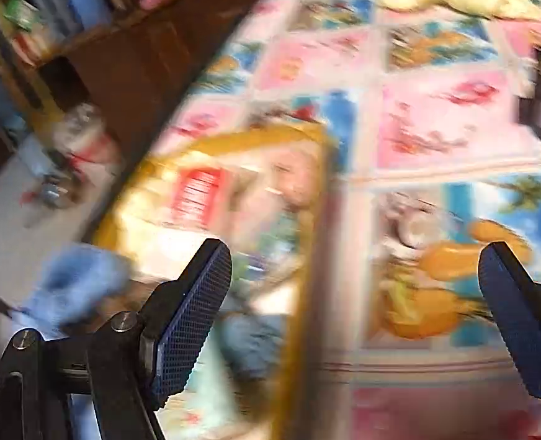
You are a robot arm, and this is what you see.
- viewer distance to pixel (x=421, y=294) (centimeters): 21.3
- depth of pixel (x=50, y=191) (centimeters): 198.7
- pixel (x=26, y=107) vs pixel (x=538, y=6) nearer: pixel (x=538, y=6)
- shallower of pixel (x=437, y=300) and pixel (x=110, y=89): pixel (x=437, y=300)
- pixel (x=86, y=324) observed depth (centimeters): 23.0
